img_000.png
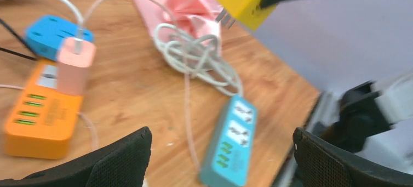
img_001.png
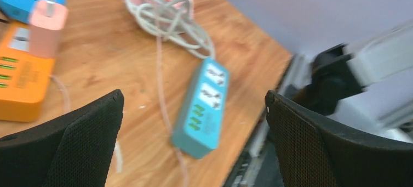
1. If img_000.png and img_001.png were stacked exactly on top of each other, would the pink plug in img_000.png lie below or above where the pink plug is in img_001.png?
below
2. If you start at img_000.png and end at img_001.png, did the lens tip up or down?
down
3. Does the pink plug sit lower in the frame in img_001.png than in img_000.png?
no
